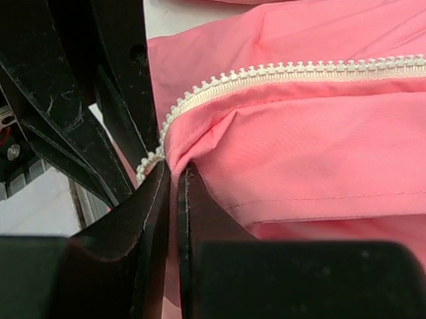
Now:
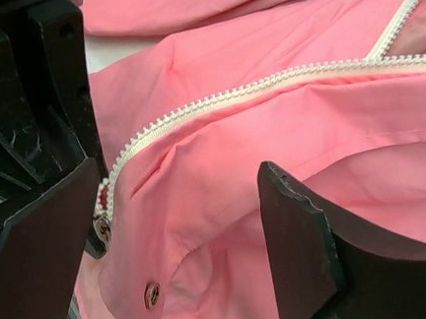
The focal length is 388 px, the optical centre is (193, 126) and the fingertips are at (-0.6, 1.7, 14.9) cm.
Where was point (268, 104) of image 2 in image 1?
[377, 99]
